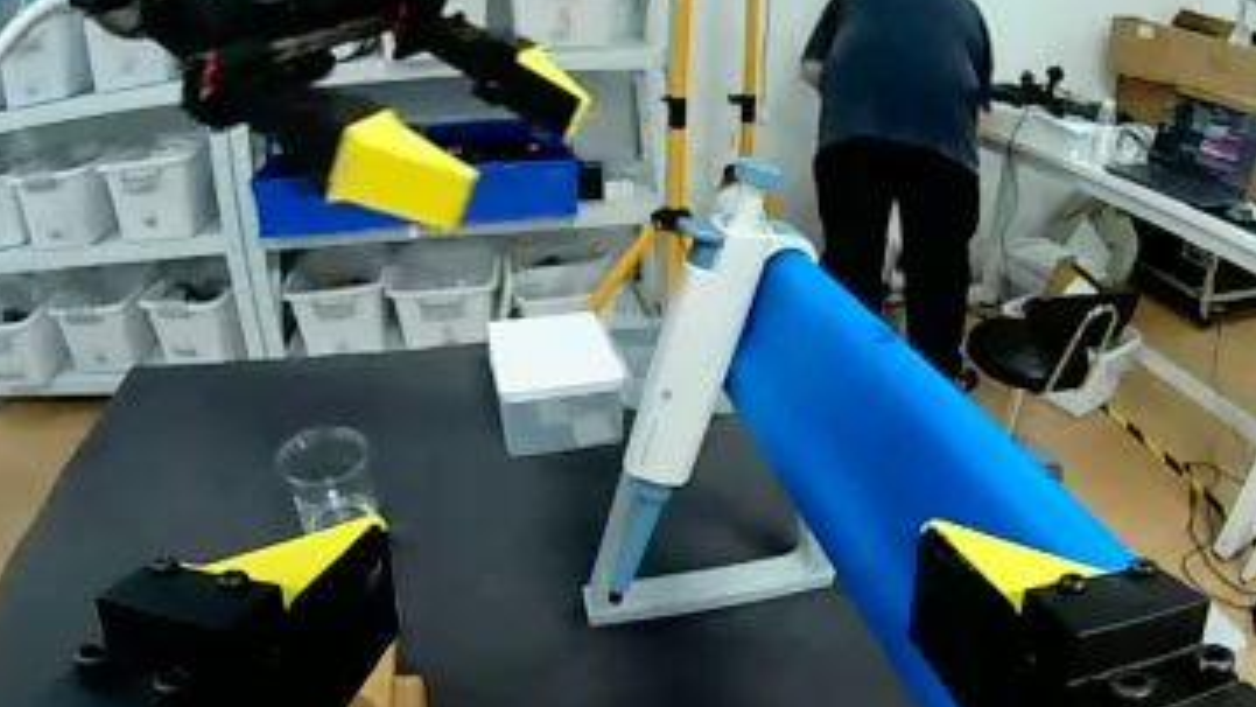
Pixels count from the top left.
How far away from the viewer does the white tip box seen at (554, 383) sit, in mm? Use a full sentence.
Measured from the camera, the white tip box seen at (554, 383) is 587 millimeters away.
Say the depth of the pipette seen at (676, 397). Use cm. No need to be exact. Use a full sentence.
The pipette seen at (676, 397) lies at roughly 30 centimeters from the camera.
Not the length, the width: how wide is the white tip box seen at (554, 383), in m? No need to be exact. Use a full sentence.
Side to side, the width of the white tip box seen at (554, 383) is about 0.11 meters.
